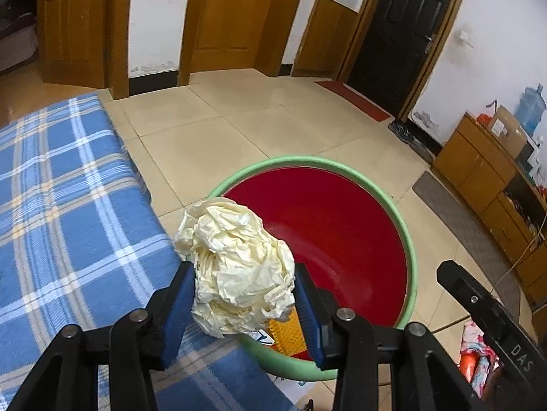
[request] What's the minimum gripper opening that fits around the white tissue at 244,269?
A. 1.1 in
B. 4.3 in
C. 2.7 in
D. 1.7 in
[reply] D
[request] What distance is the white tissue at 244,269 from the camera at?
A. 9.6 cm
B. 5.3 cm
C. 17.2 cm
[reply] A
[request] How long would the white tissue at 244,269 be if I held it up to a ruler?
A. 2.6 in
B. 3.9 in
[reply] A
